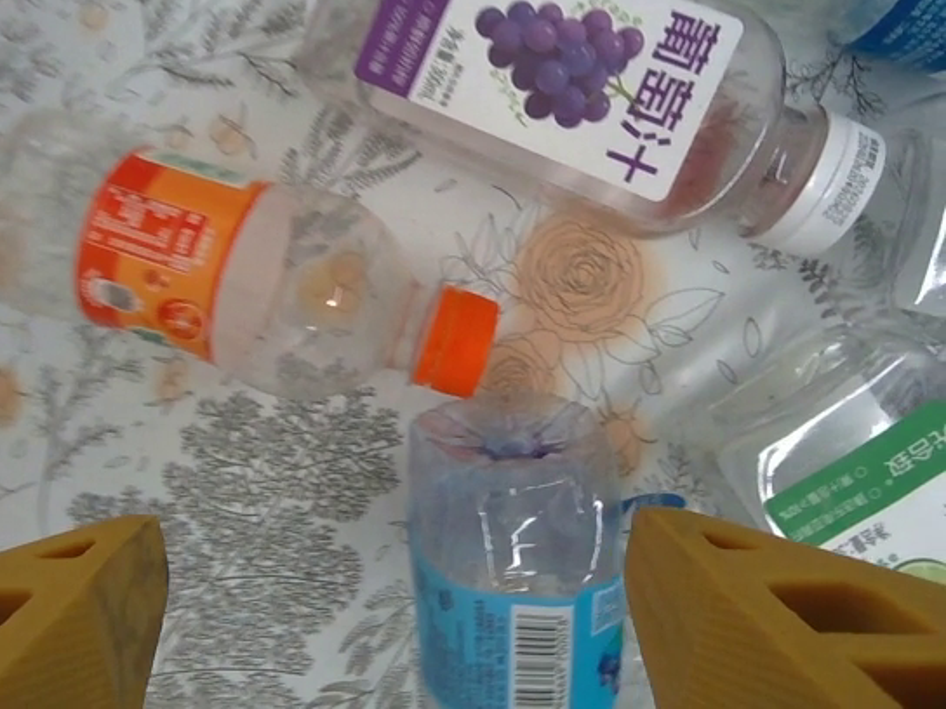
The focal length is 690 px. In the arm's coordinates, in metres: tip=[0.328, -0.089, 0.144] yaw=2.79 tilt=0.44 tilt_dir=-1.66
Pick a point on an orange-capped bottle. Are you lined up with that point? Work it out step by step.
Orange-capped bottle: pixel (253, 265)
Going straight down, the gripper lands at: (441, 406)
Gap right in the image ≈ -0.047 m
Gap up in the image ≈ 0.041 m
Image right, in the arm's axes = (cos(yaw), sin(yaw)) = (cos(2.79), sin(2.79)) = (-0.939, 0.344)
Image up, in the arm's axes = (-sin(yaw), cos(yaw)) = (-0.344, -0.939)
Move = gap right · image right + gap up · image up = -0.047 · (-0.939, 0.344) + 0.041 · (-0.344, -0.939) = (0.030, -0.055) m
Goal = tip + move = (0.328, -0.089) + (0.030, -0.055) = (0.358, -0.144) m
Length of the move = √(0.030² + (-0.055)²) = 0.063 m
Lined up (within 0.02 m)? 0.063 ≥ 0.02, so no
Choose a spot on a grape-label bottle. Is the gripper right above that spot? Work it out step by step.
Grape-label bottle: pixel (583, 84)
Going straight down, the gripper lands at: (441, 406)
Gap right in the image ≈ 0.041 m
Gap up in the image ≈ 0.089 m
Image right, in the arm's axes = (cos(yaw), sin(yaw)) = (cos(2.79), sin(2.79)) = (-0.939, 0.344)
Image up, in the arm's axes = (-sin(yaw), cos(yaw)) = (-0.344, -0.939)
Move = gap right · image right + gap up · image up = 0.041 · (-0.939, 0.344) + 0.089 · (-0.344, -0.939) = (-0.069, -0.069) m
Goal = tip + move = (0.328, -0.089) + (-0.069, -0.069) = (0.259, -0.158) m
Length of the move = √((-0.069)² + (-0.069)²) = 0.098 m
Lined up (within 0.02 m)? 0.098 ≥ 0.02, so no
